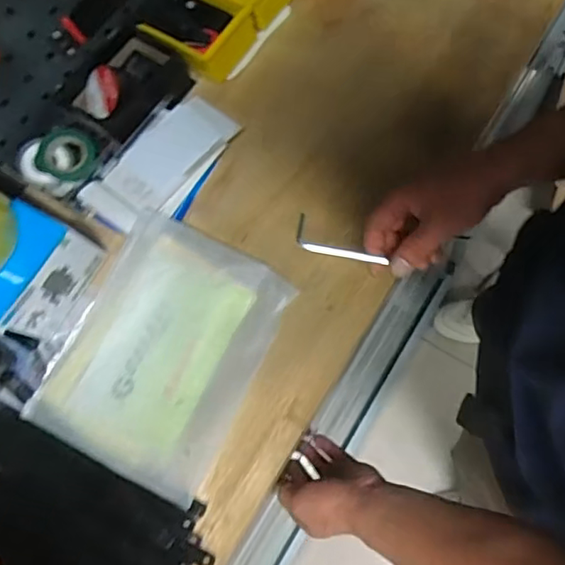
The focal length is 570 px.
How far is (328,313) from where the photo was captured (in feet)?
2.15

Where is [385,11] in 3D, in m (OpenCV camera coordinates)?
(0.147, -0.386, 0.751)

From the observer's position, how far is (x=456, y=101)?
0.73 metres

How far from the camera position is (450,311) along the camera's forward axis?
1.36m

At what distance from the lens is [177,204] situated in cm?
69.9

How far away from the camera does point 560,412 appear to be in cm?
35.3

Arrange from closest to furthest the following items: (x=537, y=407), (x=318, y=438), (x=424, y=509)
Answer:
(x=537, y=407) → (x=424, y=509) → (x=318, y=438)

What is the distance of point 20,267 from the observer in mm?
645

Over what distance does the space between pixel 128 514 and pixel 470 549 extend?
0.34 m

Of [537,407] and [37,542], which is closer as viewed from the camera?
[537,407]

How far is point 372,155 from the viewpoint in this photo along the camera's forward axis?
29.95 inches

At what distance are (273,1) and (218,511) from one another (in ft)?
2.08

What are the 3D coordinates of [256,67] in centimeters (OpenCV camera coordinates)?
(-3.3, -28.4, 72.4)

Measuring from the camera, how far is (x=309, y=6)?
0.74m

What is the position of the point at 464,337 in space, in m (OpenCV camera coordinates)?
(0.455, 0.133, 1.383)

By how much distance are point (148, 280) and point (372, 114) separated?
36.2 centimetres

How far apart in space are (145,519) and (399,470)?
2.872 feet

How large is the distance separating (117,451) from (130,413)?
3.8 cm

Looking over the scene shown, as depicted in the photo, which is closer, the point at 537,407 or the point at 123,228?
the point at 537,407

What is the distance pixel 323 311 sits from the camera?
0.66m

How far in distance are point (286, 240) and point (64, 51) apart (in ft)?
1.13

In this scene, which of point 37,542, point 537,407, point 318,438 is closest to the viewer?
point 537,407
